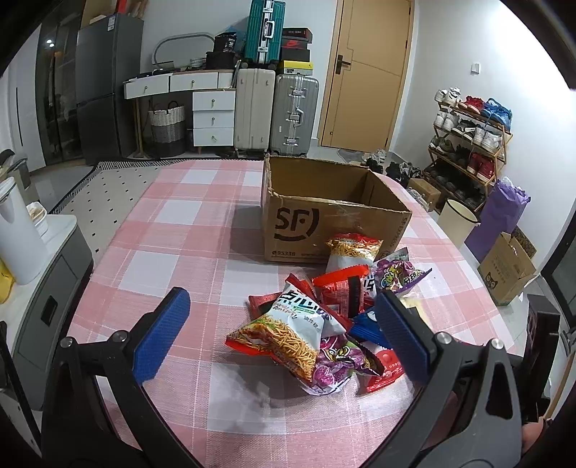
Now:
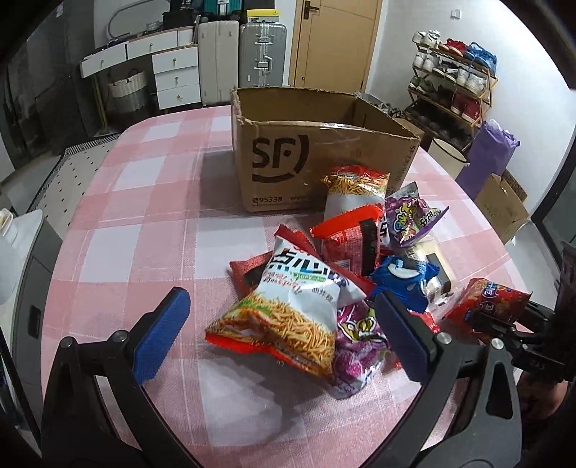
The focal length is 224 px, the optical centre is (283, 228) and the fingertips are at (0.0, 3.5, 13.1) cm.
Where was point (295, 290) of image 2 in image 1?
[293, 316]
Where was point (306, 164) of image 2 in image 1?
[316, 230]
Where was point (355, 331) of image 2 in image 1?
[334, 355]
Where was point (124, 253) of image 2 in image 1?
[161, 275]
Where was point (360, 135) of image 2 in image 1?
[360, 210]
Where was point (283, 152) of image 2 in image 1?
[299, 220]
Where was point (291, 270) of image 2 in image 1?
[292, 304]
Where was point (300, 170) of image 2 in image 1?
[310, 234]
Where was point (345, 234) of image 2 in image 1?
[335, 285]
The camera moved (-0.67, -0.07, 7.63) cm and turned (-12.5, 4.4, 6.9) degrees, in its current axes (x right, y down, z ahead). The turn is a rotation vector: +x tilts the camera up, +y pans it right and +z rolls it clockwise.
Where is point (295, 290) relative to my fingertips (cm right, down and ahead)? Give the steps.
Same point in image 1: (293, 316)
Lens distortion: too large to triangulate
Depth ≈ 12.9 cm
Right of the camera ≈ 0.8 cm
Down from the camera ≈ 3.7 cm
From the fingertips = (right, down, depth) − fingertips = (0.8, 3.7, 12.9) − (0.0, 3.5, 13.1) = (0.8, 0.2, -0.2) cm
If I closed now, would that point be between the fingertips? yes
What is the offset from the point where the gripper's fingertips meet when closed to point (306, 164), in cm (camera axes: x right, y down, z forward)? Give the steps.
Same point in image 1: (316, 230)
Lens distortion: too large to triangulate
Depth ≈ 24.4 cm
Right of the camera ≈ 2.6 cm
Down from the camera ≈ -7.2 cm
From the fingertips = (right, down, depth) − fingertips = (2.6, -7.2, 24.4) − (0.0, 3.5, 13.1) = (2.6, -10.7, 11.3) cm
If I closed now, would that point be between the fingertips? no
